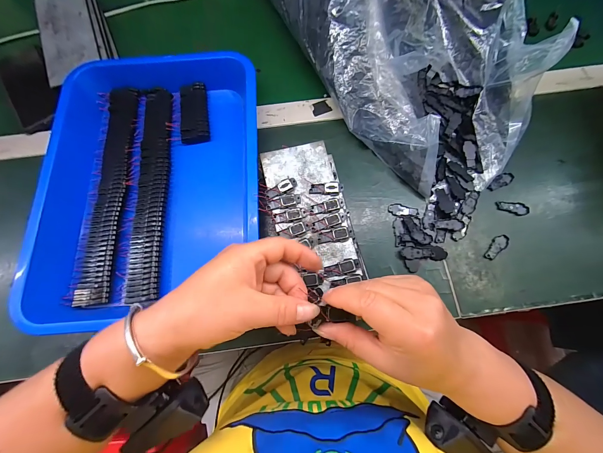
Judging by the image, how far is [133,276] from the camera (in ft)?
1.021

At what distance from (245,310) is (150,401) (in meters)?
0.113

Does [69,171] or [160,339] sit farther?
[69,171]

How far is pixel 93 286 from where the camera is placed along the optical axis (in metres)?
0.306

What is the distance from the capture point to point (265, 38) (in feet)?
1.557

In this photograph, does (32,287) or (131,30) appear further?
(131,30)

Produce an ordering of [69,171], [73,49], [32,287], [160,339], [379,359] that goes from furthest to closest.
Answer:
[73,49] > [69,171] > [32,287] > [379,359] > [160,339]

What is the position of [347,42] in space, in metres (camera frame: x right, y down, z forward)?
(0.061, -0.244, 0.343)

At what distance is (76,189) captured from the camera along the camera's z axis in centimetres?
34.6

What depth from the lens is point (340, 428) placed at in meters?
0.220

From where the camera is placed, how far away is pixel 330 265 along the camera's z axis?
276 mm

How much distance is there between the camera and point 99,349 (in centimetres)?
17.9

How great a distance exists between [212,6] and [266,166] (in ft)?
1.270

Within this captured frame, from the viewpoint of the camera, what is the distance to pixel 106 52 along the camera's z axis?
411 mm

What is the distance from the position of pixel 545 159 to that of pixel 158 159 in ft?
1.778

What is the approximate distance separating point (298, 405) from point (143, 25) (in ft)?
2.049

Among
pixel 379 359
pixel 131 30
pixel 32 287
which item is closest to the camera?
pixel 379 359

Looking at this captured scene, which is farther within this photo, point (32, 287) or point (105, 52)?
point (105, 52)

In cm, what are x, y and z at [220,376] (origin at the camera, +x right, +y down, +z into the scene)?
(-13.7, 25.4, 43.8)

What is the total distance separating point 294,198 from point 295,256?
9.8 centimetres

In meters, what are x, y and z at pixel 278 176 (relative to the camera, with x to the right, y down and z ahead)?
(-0.027, -0.059, 0.308)

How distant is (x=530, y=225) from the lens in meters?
0.342

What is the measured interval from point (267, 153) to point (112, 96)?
27.6cm
